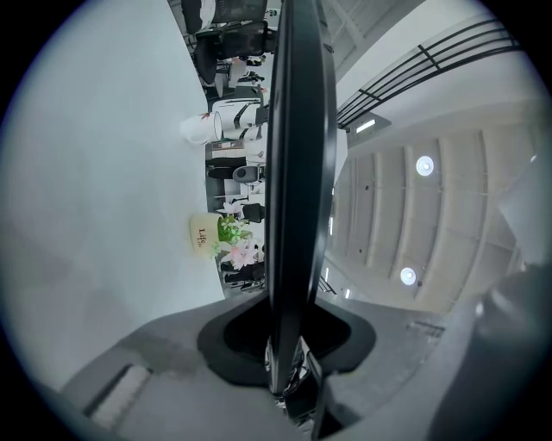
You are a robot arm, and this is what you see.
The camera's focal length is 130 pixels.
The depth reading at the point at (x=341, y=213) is 6.45 m.
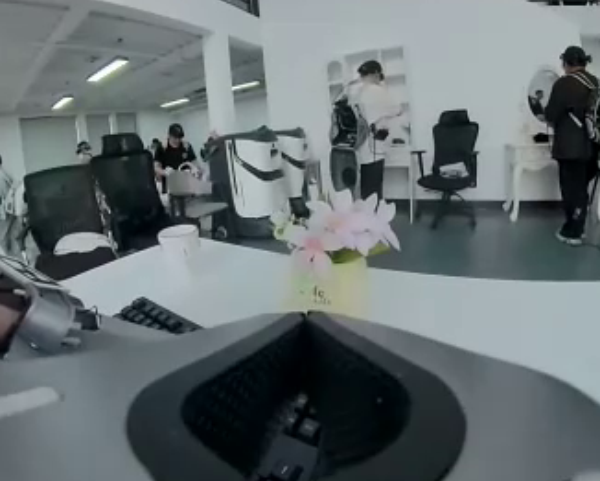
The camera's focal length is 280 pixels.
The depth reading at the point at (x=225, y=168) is 2.39 m.
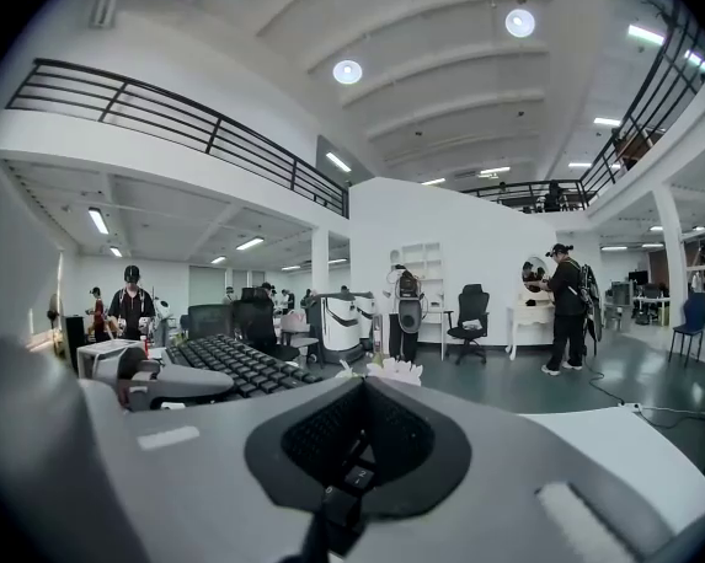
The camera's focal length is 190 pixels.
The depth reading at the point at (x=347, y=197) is 3.95 m.
